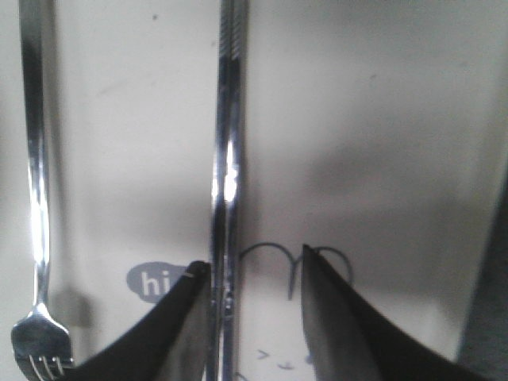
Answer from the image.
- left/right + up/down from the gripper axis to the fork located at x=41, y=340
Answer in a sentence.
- Move the gripper 0.082 meters left and 0.037 meters down.
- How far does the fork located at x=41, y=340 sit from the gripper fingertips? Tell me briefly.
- Roughly 0.092 meters.
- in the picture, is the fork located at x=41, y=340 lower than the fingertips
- Yes.
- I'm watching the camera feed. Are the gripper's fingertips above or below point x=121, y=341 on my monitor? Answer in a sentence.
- In the camera image, the gripper's fingertips are above point x=121, y=341.
